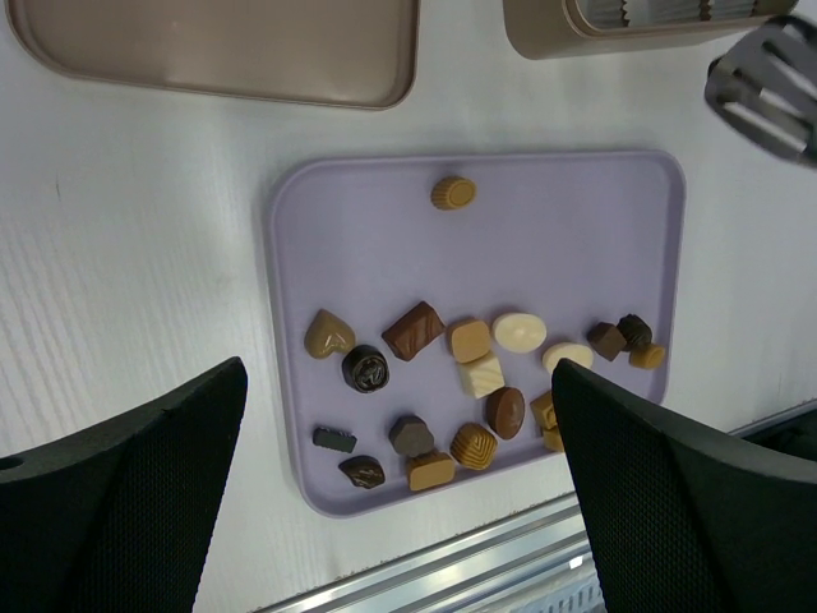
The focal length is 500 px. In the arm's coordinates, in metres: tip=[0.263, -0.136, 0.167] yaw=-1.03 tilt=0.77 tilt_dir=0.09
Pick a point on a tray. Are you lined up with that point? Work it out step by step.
Tray: pixel (319, 51)
Going straight down, the gripper lands at: (297, 293)
Error right in the picture ≈ 0.016 m
Error up in the picture ≈ 0.127 m
Picture right, in the arm's axes = (cos(yaw), sin(yaw)) = (cos(-1.03), sin(-1.03)) = (0.515, -0.857)
Picture up, in the arm's axes = (-sin(yaw), cos(yaw)) = (0.857, 0.515)
Move = error right × picture right + error up × picture up = 0.016 × (0.515, -0.857) + 0.127 × (0.857, 0.515) = (0.117, 0.052) m
Target = tip + move = (0.263, -0.136) + (0.117, 0.052) = (0.380, -0.084) m
Length of the move = √(0.117² + 0.052²) = 0.128 m
Lined up (within 0.02 m)? 0.128 ≥ 0.02, so no
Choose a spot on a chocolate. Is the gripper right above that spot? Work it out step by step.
Chocolate: pixel (418, 326)
Going straight down, the gripper lands at: (297, 293)
Error right in the picture ≈ 0.069 m
Error up in the picture ≈ -0.023 m
Picture right, in the arm's axes = (cos(yaw), sin(yaw)) = (cos(-1.03), sin(-1.03)) = (0.515, -0.857)
Picture up, in the arm's axes = (-sin(yaw), cos(yaw)) = (0.857, 0.515)
Move = error right × picture right + error up × picture up = 0.069 × (0.515, -0.857) + (-0.023) × (0.857, 0.515) = (0.016, -0.071) m
Target = tip + move = (0.263, -0.136) + (0.016, -0.071) = (0.279, -0.207) m
Length of the move = √(0.016² + (-0.071)²) = 0.073 m
Lined up (within 0.02 m)? 0.073 ≥ 0.02, so no
